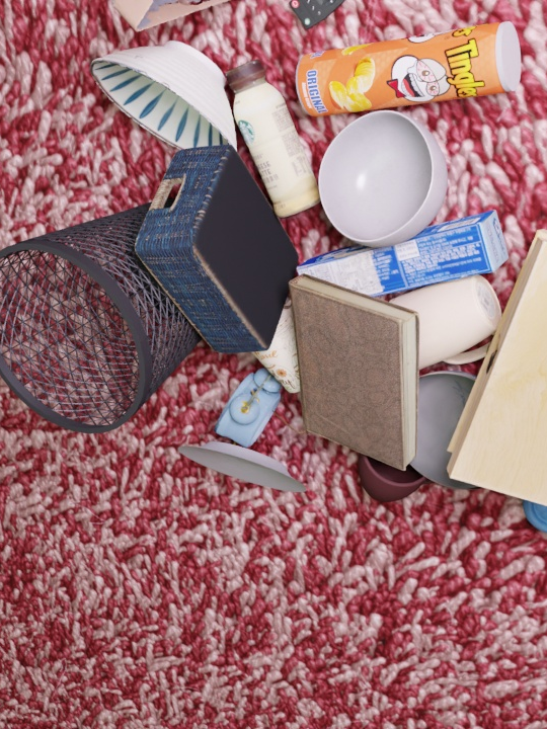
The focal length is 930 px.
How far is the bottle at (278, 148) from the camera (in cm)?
99.7
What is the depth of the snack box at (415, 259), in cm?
99.8
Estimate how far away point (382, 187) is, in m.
0.914
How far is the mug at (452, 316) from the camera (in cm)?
100.0
